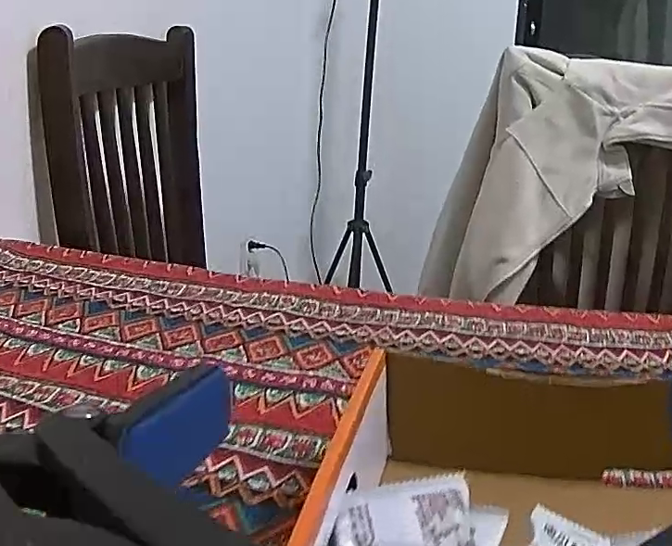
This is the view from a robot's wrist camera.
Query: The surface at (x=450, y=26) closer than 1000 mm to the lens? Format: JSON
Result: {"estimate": false}
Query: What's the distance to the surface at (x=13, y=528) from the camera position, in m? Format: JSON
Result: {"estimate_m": 0.067}
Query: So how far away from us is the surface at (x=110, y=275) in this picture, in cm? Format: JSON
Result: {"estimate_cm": 64.0}
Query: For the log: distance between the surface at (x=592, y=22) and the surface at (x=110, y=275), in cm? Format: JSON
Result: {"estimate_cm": 166.6}
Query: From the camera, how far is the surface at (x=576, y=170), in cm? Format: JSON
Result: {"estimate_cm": 106.4}
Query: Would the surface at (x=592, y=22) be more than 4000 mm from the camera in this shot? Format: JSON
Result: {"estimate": false}
